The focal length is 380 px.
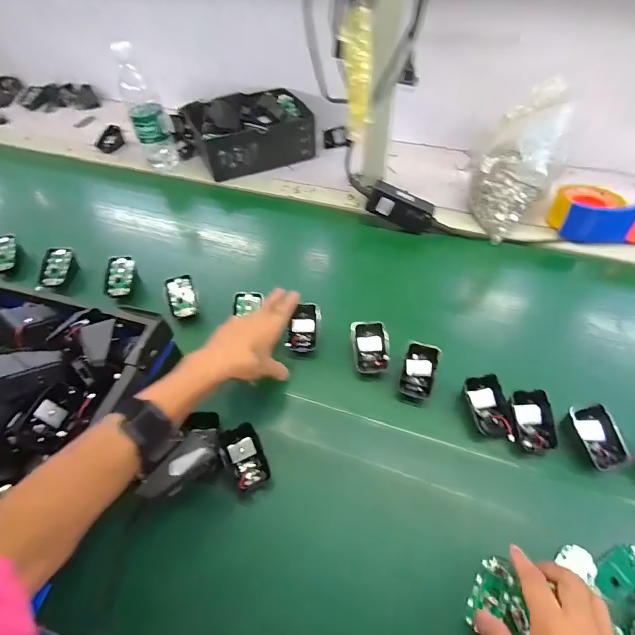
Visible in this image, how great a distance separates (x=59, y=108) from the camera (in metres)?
1.015

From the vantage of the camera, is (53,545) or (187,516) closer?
(53,545)

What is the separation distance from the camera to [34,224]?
53.87 inches

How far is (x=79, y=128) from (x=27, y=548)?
1065 mm

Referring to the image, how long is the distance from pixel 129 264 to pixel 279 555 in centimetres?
48.1

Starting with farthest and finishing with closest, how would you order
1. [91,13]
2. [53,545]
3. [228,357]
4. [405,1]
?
[91,13] > [405,1] > [228,357] > [53,545]

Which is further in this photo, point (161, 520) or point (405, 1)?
point (405, 1)

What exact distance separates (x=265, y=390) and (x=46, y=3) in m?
1.470

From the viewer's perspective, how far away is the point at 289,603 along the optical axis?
45.4 centimetres

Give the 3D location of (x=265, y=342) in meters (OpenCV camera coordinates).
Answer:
(-0.062, 0.030, 0.455)

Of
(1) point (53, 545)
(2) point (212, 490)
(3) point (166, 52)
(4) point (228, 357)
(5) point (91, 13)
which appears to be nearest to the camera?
(1) point (53, 545)

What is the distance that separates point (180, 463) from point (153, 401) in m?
0.062

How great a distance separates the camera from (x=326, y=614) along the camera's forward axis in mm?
452

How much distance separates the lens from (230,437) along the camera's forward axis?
43.3 centimetres

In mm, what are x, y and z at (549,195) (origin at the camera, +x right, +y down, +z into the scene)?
(423, -222, 699)

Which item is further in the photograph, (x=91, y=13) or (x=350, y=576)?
(x=91, y=13)

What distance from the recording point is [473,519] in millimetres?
455

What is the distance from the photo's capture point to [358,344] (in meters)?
0.524

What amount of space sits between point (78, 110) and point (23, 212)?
1.559ft

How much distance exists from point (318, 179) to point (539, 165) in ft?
1.385

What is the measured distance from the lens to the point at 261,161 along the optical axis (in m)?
0.815

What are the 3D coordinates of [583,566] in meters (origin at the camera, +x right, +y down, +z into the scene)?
(0.258, 0.241, 0.372)

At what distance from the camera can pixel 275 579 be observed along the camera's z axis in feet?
1.513
